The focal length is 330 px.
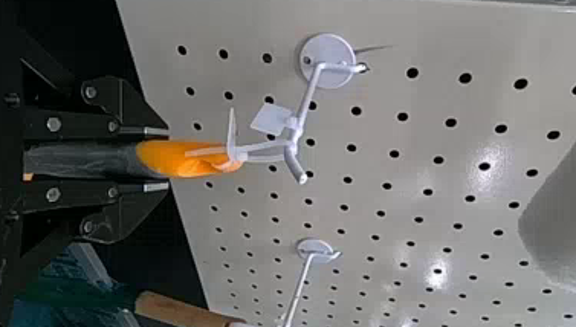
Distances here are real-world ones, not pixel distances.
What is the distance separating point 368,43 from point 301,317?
0.33m

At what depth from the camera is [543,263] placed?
0.12 metres

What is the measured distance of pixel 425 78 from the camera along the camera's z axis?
18.7 centimetres

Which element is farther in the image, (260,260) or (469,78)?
(260,260)

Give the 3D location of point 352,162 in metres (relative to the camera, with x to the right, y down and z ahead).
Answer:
(0.046, -0.001, 0.236)

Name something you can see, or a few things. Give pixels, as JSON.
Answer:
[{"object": "hook", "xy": [297, 121]}]

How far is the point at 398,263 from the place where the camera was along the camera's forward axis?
289mm

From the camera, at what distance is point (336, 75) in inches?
7.72

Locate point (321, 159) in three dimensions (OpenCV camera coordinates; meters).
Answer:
(0.025, -0.003, 0.242)

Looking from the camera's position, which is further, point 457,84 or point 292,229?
point 292,229

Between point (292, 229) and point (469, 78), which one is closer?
point (469, 78)

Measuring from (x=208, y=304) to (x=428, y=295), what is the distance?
0.27 m

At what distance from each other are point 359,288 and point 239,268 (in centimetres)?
12.8

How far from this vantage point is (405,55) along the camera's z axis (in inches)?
7.17

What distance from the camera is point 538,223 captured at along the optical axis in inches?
4.86

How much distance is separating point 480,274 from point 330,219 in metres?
0.14

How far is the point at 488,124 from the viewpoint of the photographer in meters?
0.19

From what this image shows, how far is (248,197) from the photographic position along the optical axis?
0.29 metres
